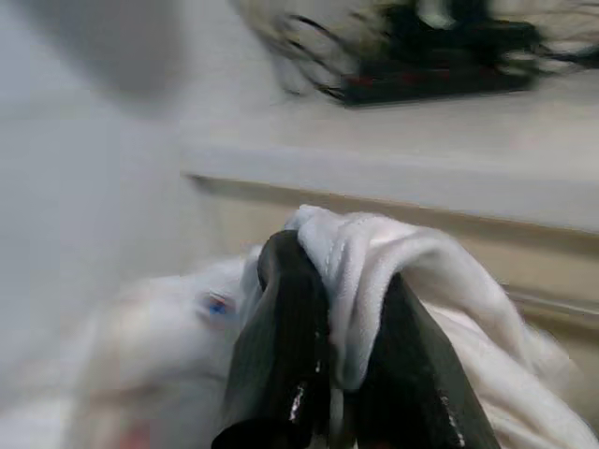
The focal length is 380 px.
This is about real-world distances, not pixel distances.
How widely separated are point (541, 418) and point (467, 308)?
2.7 centimetres

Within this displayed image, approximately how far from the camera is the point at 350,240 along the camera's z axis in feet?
0.234

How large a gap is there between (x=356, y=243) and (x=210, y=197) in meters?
0.399

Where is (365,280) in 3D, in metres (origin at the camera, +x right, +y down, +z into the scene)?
(0.011, 0.010, 0.066)

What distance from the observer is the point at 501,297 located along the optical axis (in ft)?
0.318

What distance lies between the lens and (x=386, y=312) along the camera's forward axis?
0.063 meters

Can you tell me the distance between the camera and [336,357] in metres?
0.062

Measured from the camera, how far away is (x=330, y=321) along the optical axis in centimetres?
6.4

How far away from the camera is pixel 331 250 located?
72 millimetres

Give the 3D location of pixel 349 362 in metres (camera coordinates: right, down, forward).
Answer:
(0.008, 0.023, 0.061)

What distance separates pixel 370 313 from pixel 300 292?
12 mm

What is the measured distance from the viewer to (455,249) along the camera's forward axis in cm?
8.6

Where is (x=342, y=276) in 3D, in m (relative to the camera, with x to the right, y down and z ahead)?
(0.007, 0.010, 0.067)

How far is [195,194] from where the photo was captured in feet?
1.455

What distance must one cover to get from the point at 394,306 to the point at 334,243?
1.7 centimetres

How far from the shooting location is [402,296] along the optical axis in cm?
6.5

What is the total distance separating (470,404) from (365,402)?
0.015 m

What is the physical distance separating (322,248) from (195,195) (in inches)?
15.44
